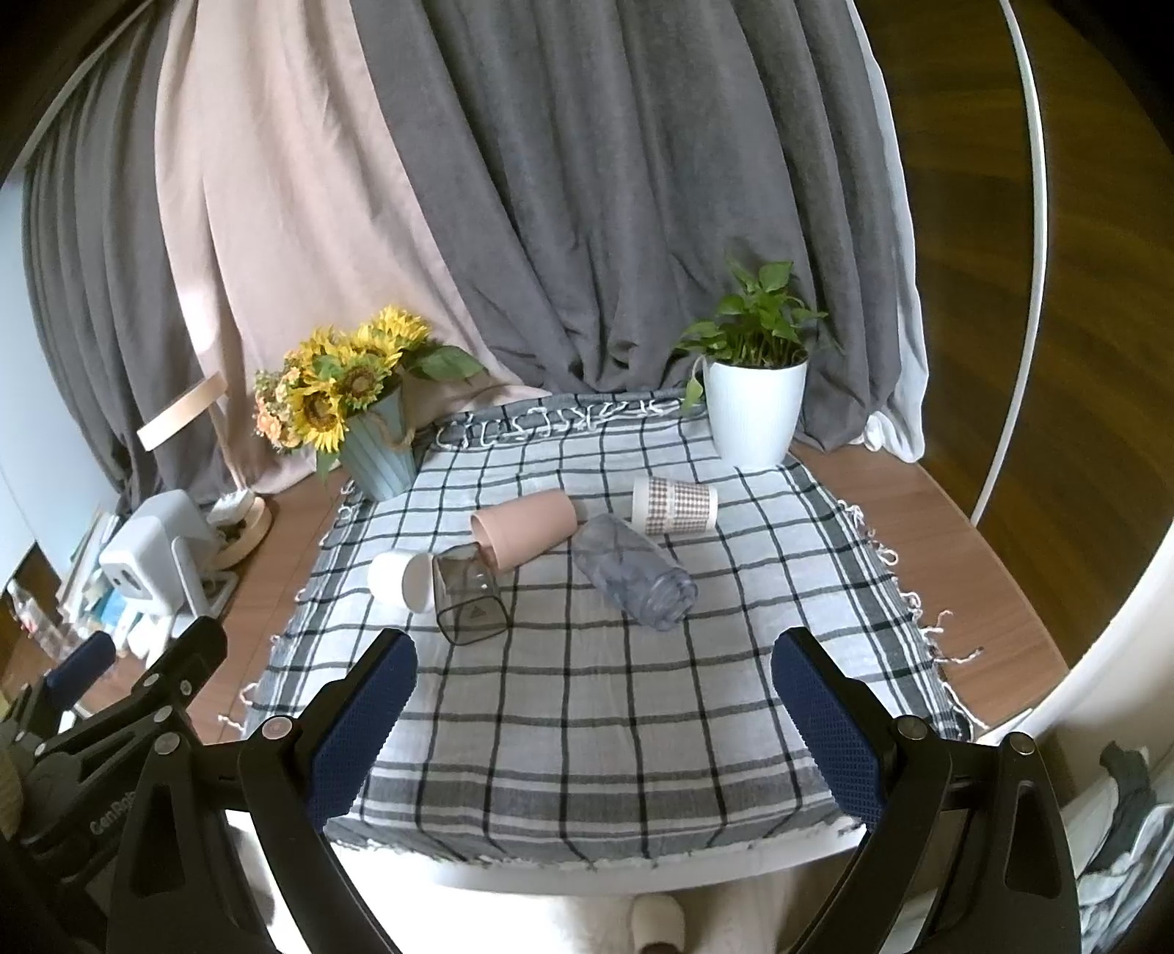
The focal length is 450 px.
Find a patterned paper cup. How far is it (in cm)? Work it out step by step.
Location: (666, 505)
Edges: (632, 504), (717, 506)
Size in pixels = sqrt((717 - 632)^2 + (506 - 504)^2) = 85 px
Actual size: about 9.4 cm
Distance from the camera = focal length * actual size / size in pixels = 450 * 9.4 / 85 = 49.8 cm
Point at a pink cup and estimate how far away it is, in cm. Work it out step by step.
Location: (523, 528)
Edges: (513, 500), (540, 553)
Size in pixels = sqrt((540 - 513)^2 + (553 - 500)^2) = 59 px
Actual size: about 6.5 cm
Distance from the camera = focal length * actual size / size in pixels = 450 * 6.5 / 59 = 49.6 cm
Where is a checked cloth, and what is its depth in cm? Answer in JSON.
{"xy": [580, 737], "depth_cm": 33.7}
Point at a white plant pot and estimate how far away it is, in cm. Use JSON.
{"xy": [752, 405], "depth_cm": 52.6}
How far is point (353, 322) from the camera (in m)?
0.62
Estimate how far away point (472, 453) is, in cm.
73.2
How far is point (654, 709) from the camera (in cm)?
35.0
